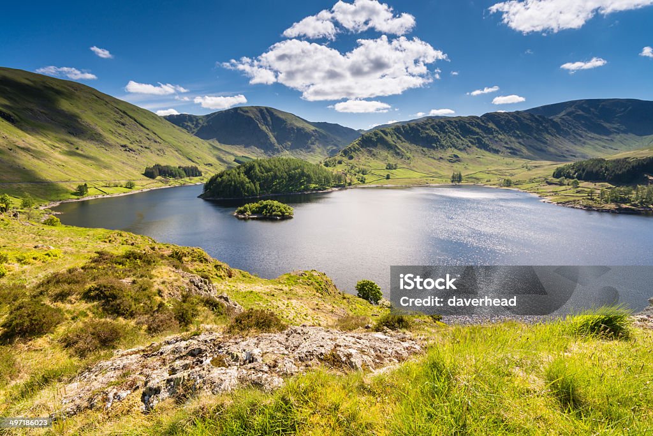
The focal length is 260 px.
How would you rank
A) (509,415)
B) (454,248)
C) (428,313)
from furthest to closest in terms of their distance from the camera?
(454,248) → (428,313) → (509,415)

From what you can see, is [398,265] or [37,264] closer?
[37,264]

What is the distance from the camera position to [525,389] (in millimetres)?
3244

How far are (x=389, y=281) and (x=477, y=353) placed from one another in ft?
185

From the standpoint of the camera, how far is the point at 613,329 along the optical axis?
6.42m

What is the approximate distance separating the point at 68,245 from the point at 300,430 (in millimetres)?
36282

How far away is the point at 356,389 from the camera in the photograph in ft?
13.4

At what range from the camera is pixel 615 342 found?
17.4 feet

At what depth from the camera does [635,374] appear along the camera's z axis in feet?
11.2

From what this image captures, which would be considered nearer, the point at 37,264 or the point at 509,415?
the point at 509,415

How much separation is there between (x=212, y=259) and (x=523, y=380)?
3624 centimetres

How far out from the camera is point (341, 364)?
22.1 feet

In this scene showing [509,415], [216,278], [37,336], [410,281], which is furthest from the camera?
[410,281]

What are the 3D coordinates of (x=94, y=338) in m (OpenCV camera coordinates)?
(-11.26, 5.85, 12.66)

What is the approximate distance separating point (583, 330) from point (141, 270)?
25621 millimetres

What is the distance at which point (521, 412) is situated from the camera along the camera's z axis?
109 inches

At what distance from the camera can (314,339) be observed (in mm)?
8953

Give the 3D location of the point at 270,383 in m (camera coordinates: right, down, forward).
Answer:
(-1.15, 3.41, 5.37)

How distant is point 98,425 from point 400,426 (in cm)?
584

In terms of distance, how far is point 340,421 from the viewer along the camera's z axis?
10.9 feet

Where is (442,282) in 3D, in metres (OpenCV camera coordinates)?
(24.91, 13.79, 55.81)

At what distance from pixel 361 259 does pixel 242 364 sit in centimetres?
6388
